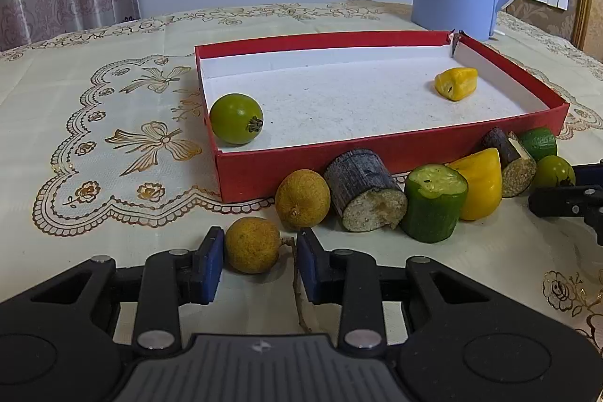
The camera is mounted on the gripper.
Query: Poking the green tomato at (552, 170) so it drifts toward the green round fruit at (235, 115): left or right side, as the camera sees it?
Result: Right.
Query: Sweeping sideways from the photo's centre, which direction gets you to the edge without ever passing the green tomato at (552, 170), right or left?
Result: Left.
